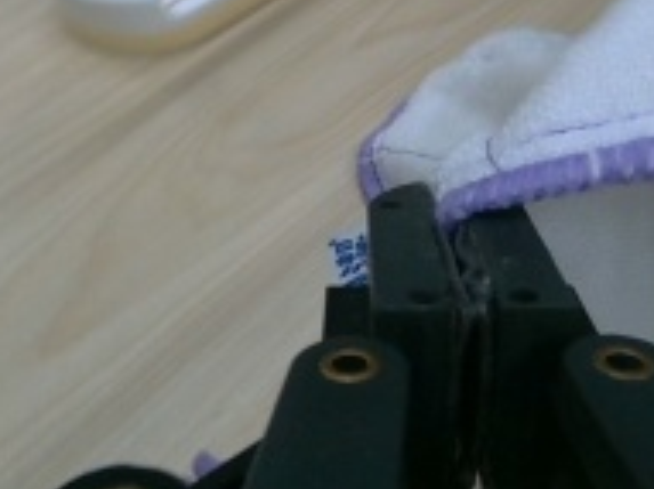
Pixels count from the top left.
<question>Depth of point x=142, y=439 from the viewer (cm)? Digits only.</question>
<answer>19.0</answer>
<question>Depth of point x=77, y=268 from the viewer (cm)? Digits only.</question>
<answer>21.9</answer>
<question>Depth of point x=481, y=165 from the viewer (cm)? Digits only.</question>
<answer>10.6</answer>
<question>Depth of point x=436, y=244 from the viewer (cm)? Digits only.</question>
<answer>9.6</answer>
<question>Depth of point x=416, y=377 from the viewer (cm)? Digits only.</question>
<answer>8.0</answer>
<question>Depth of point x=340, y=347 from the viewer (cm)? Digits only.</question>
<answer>7.6</answer>
